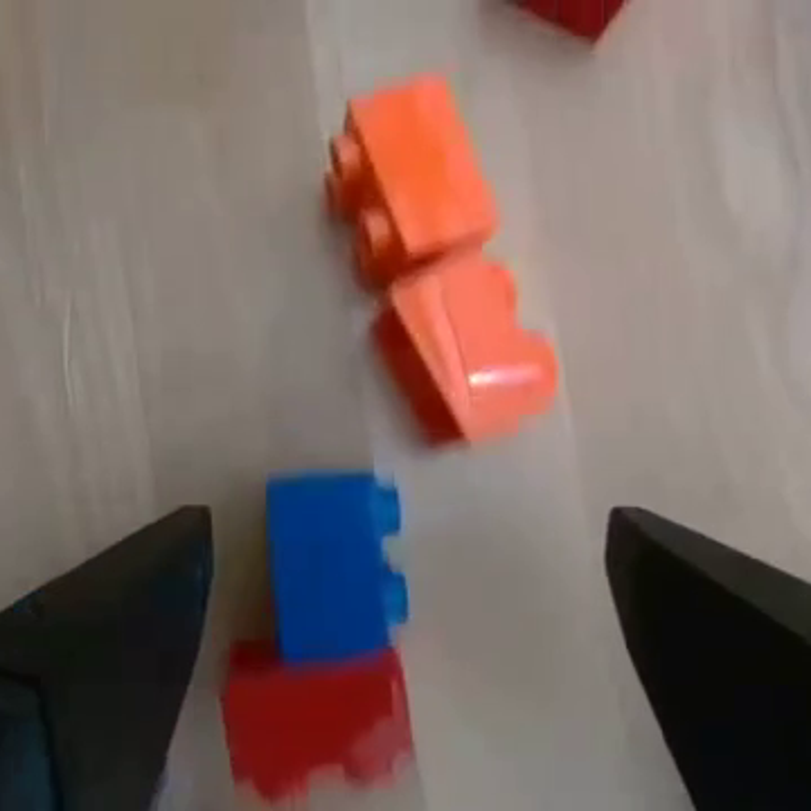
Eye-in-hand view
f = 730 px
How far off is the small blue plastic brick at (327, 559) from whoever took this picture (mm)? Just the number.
126
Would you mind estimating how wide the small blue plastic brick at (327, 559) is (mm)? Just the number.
21
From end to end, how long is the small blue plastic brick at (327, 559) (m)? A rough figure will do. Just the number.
0.03
